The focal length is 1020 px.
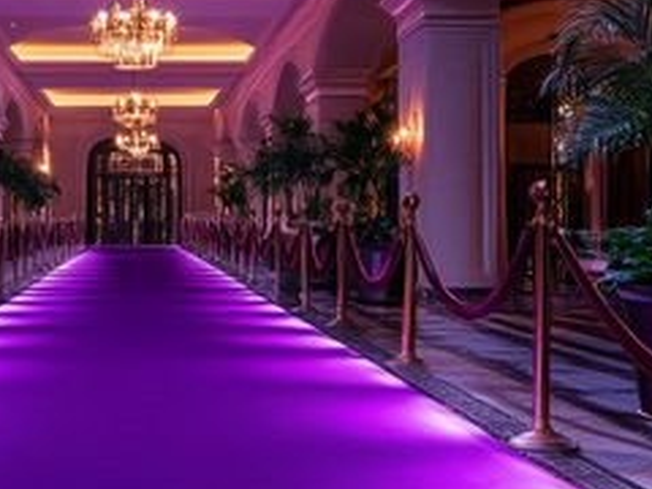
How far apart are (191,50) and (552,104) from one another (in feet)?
25.7

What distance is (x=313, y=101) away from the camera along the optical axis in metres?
16.1

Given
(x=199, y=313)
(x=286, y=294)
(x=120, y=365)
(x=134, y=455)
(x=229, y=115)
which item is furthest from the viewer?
(x=229, y=115)

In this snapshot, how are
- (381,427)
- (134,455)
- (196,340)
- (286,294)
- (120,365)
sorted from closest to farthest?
(134,455)
(381,427)
(120,365)
(196,340)
(286,294)

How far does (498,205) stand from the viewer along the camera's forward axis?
34.0ft

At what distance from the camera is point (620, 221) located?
19729mm

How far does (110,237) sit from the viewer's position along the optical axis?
31.6 m

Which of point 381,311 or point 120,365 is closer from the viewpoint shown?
point 120,365

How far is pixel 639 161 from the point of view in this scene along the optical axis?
19488mm

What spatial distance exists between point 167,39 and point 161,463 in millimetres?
10574

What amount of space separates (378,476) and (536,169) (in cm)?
1673

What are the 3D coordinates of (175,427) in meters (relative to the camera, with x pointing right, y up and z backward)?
(-0.63, -0.77, -4.24)

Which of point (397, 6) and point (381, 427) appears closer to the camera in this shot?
point (381, 427)

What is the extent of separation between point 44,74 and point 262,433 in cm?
2058

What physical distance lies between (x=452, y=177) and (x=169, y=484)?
727cm

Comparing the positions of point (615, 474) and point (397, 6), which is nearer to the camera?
point (615, 474)

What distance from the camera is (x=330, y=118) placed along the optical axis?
15.9 metres

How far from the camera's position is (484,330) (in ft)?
27.5

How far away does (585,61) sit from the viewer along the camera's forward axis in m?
5.54

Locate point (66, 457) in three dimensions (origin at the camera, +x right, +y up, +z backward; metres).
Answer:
(-0.95, -0.78, -3.64)

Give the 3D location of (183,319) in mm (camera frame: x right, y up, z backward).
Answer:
(-1253, -656, -8878)

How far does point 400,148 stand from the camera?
11.0m

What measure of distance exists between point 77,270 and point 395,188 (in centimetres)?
673
